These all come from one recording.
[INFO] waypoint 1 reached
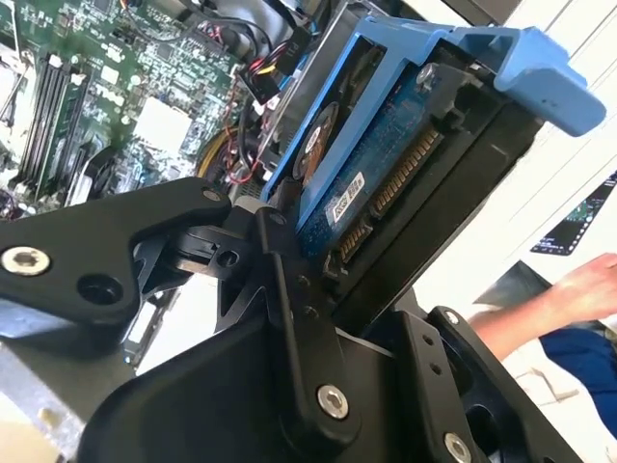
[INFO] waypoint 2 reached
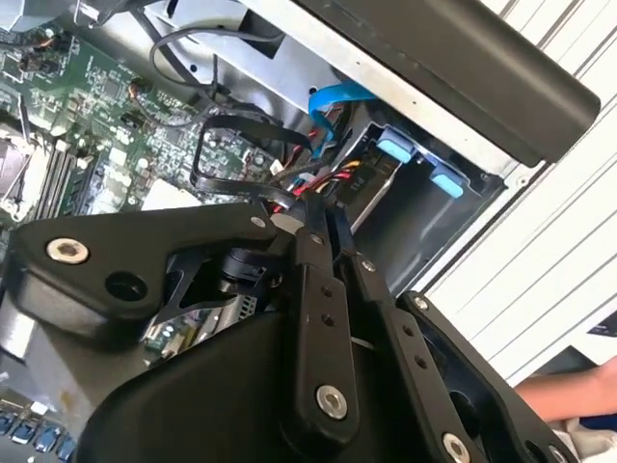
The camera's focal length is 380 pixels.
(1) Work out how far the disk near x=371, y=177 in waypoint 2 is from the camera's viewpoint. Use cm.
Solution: 18.8
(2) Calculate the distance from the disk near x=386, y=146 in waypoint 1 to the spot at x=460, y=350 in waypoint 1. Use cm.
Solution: 6.1
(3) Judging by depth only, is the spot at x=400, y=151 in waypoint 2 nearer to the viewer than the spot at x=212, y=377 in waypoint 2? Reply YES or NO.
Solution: NO
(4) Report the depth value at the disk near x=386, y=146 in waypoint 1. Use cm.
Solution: 10.5
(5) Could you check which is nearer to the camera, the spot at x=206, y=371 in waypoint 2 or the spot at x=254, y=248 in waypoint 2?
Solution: spot at x=206, y=371 in waypoint 2
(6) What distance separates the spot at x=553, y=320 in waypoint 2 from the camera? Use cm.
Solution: 41.0
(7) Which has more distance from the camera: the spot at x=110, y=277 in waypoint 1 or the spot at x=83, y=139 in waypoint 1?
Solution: spot at x=83, y=139 in waypoint 1
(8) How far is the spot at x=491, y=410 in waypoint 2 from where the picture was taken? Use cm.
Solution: 8.8
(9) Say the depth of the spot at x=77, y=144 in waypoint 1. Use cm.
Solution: 38.3
